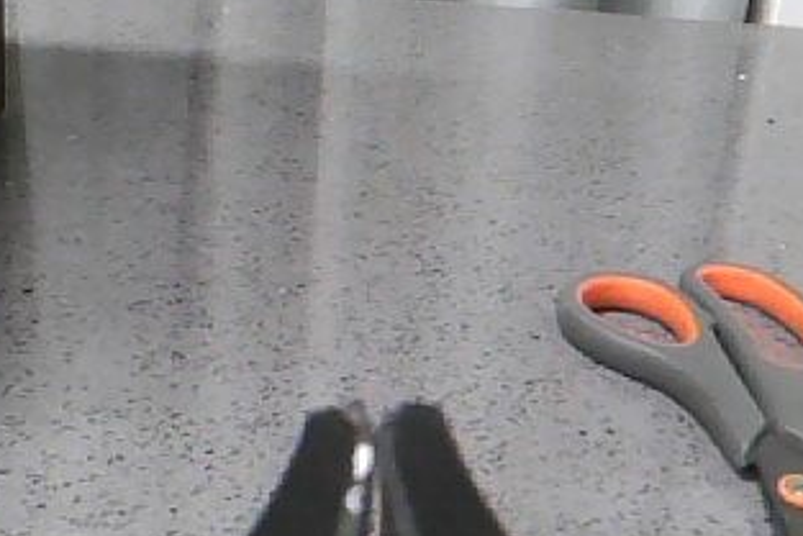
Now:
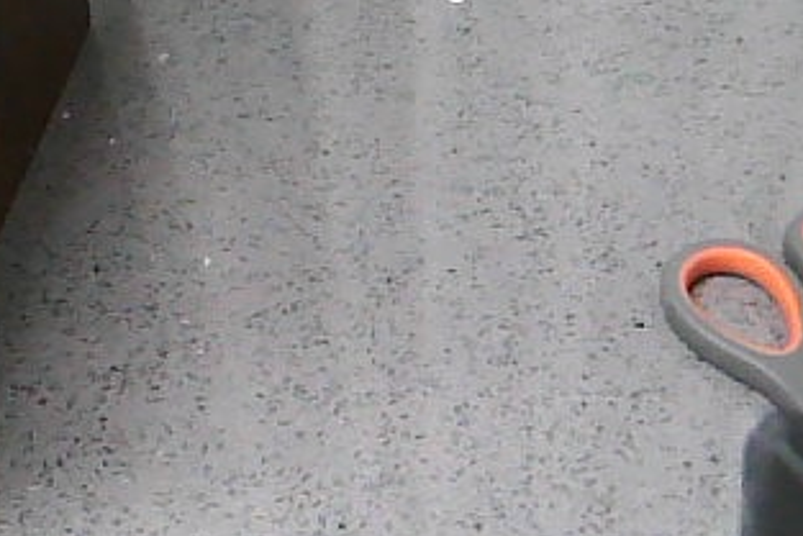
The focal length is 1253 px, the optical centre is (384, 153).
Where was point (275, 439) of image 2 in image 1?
[146, 387]
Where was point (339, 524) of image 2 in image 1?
[207, 451]
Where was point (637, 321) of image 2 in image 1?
[533, 334]
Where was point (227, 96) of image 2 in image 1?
[132, 165]
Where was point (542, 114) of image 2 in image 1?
[444, 200]
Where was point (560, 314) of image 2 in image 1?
[456, 324]
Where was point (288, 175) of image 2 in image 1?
[186, 218]
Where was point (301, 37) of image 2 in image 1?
[212, 137]
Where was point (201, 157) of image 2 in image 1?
[98, 200]
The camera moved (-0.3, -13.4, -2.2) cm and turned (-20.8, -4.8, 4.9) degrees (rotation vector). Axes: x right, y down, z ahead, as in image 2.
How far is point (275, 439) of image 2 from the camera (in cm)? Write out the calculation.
Match in image 1: (146, 387)
Lens distortion: small
Without the rotation = (146, 387) rotated by (20.8, 4.8, -4.9) degrees = (256, -58)
Shift in y = -58 - 439 = -497 px
Pixels from centre = -58 - 153 = -211 px
Depth = (focal length × move down - pixels from centre × move ahead) / shift = (1253 × (-13.4) - (-211) × (-2.2)) / (-497) = (-16790.2 - 464.2) / (-497) = -17254.4 / (-497) = 34.7 cm
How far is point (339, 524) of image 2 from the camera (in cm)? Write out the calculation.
Match in image 1: (207, 451)
Lens distortion: small
Without the rotation = (207, 451) rotated by (20.8, 4.8, -4.9) degrees = (323, -1)
Shift in y = -1 - 524 = -525 px
Pixels from centre = -1 - 153 = -154 px
Depth = (focal length × move down - pixels from centre × move ahead) / shift = (1253 × (-13.4) - (-154) × (-2.2)) / (-525) = (-16790.2 - 338.8) / (-525) = -17129 / (-525) = 32.6 cm
